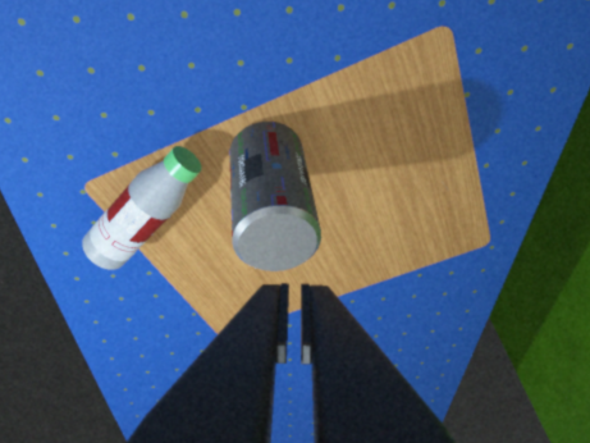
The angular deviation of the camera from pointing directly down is 42 degrees.
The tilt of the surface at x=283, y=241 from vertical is 90 degrees.
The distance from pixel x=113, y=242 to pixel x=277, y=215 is 184 mm.
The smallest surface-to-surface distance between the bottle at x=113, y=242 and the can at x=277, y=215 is 24 mm.
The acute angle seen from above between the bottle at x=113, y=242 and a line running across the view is 46 degrees.
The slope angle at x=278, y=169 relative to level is 90 degrees.
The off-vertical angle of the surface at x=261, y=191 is 0 degrees.
